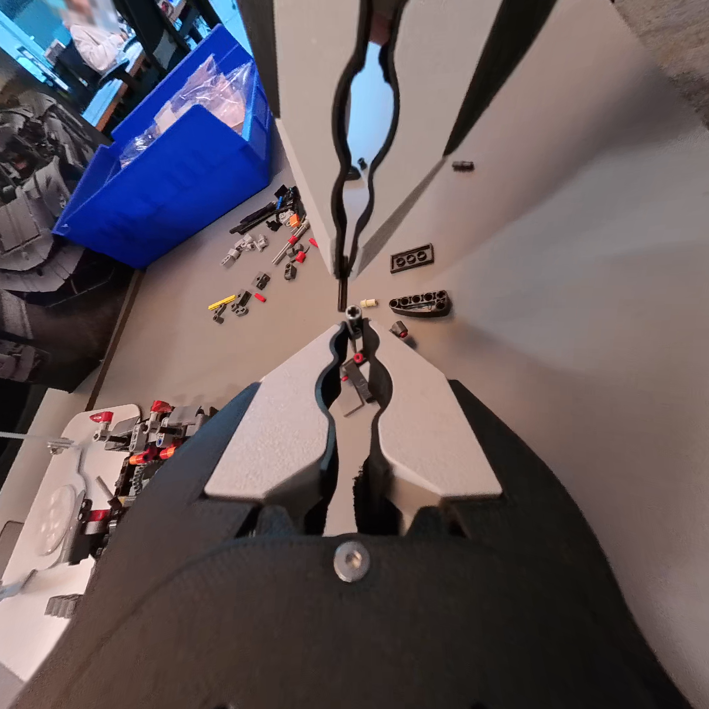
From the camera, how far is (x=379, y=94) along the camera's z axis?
1.086 feet

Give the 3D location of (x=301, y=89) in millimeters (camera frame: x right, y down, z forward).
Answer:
(-17, -84, 95)

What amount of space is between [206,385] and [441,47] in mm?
282

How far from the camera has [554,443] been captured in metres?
0.14

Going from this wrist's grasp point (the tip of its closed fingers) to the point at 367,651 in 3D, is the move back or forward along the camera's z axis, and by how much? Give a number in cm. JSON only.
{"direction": "back", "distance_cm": 11.1}

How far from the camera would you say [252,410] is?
8.4cm

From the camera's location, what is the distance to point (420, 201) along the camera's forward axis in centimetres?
24.0

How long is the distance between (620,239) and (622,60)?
147 mm

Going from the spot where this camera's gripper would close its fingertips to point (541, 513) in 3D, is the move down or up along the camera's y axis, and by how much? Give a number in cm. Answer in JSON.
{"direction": "down", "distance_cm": 4.7}

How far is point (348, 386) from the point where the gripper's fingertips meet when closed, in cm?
6.5

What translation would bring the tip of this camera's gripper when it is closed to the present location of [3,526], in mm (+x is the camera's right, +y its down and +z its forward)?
(-433, 227, 215)

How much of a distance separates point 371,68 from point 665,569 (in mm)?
502

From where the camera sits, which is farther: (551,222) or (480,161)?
(480,161)

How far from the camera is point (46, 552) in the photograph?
28.1cm

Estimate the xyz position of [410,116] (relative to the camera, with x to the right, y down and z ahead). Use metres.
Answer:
(0.018, -0.077, 0.096)

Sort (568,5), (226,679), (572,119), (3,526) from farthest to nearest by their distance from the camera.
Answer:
1. (3,526)
2. (568,5)
3. (572,119)
4. (226,679)

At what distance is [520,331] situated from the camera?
0.546ft

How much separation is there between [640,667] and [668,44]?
5.782 ft

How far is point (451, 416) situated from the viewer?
0.268 feet

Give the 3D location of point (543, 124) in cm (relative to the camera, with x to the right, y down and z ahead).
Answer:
(13.4, -16.3, 21.2)

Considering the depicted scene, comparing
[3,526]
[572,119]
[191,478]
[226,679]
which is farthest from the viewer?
[3,526]

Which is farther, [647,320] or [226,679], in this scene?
[647,320]

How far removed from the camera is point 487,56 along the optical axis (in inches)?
3.37

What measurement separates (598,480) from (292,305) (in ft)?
0.77

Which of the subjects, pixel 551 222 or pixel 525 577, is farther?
pixel 551 222

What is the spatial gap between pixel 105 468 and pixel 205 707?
36.2cm

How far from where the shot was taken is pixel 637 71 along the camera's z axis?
192mm
